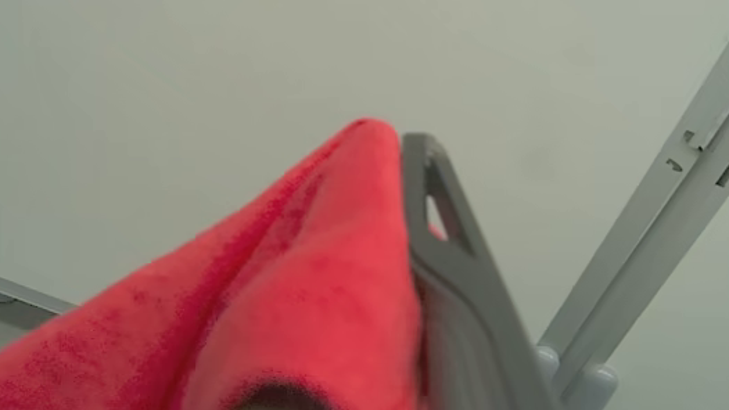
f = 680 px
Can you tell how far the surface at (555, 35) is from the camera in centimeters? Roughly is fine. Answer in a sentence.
In camera coordinates, the surface at (555, 35) has a depth of 55 cm.
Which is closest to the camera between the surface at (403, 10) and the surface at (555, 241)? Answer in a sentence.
Between the surface at (403, 10) and the surface at (555, 241), the one that comes first in depth is the surface at (403, 10).
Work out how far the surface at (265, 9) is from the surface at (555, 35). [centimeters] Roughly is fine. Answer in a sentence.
A straight line from the surface at (265, 9) to the surface at (555, 35) would be 24 cm long.
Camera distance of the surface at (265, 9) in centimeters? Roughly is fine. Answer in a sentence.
From where the picture was taken, the surface at (265, 9) is about 56 cm away.
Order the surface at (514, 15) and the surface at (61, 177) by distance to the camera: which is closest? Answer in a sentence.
Between the surface at (514, 15) and the surface at (61, 177), the lens is nearest to the surface at (514, 15).
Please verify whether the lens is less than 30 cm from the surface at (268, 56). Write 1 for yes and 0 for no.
0
